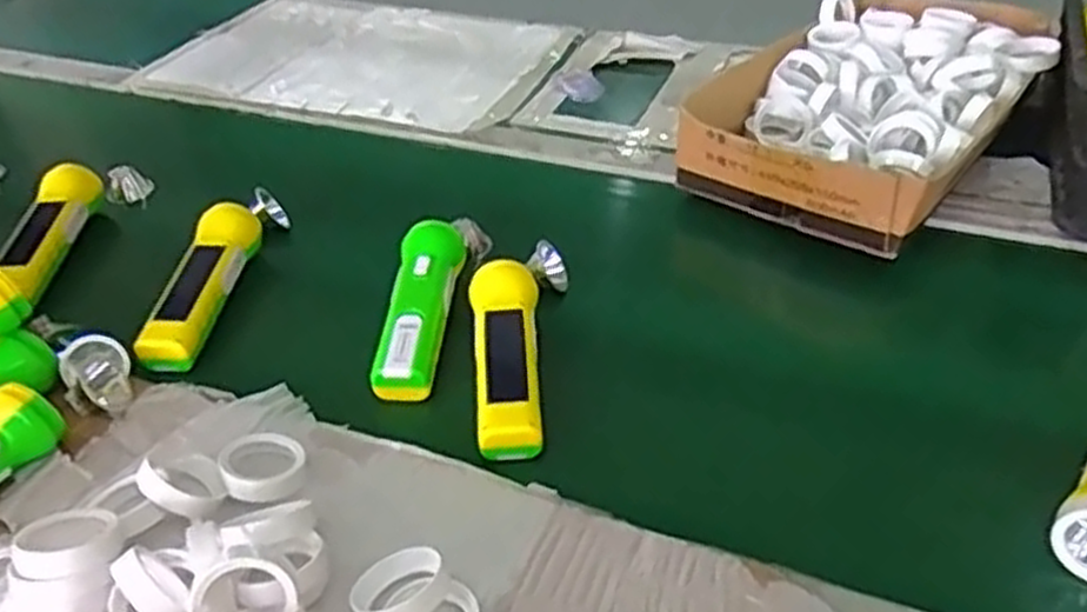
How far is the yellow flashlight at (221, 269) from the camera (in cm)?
75.4
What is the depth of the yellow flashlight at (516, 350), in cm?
66.5
